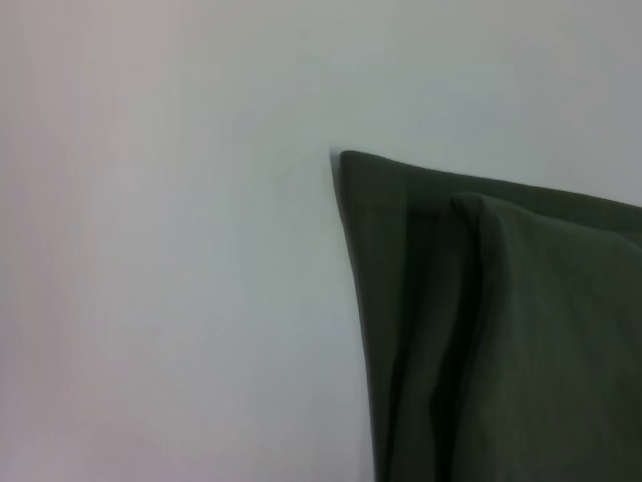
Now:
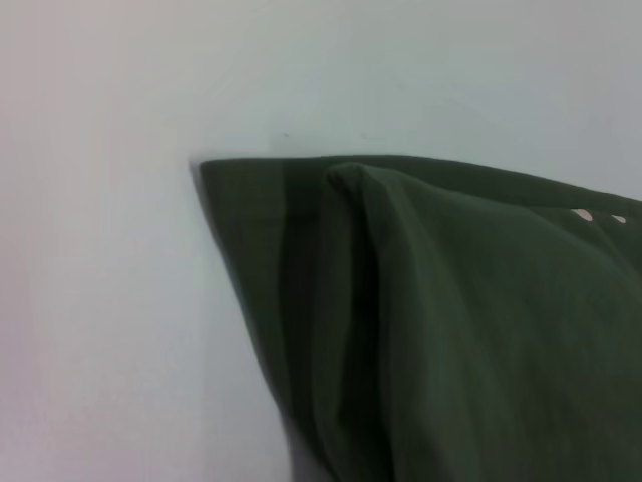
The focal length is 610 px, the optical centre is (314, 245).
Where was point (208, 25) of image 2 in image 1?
[342, 76]
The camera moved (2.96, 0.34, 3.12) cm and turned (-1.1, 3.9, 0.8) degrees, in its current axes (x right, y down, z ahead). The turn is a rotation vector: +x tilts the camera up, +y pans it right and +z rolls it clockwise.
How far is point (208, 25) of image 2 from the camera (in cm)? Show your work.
Same point in image 1: (342, 76)
Lens distortion: small
Without the rotation = (342, 76) rotated by (1.1, -3.9, -0.8) degrees = (298, 63)
Shift in x = 298 − 208 = 90 px
Pixels from centre = 298 − 314 = -16 px
Depth = (focal length × move right − pixels from centre × move ahead) ÷ shift = (610 × 2.96 − (-16) × 3.12) ÷ 90 = (1805.6 − (-49.92)) ÷ 90 = 1855.52 ÷ 90 = 20.6 cm
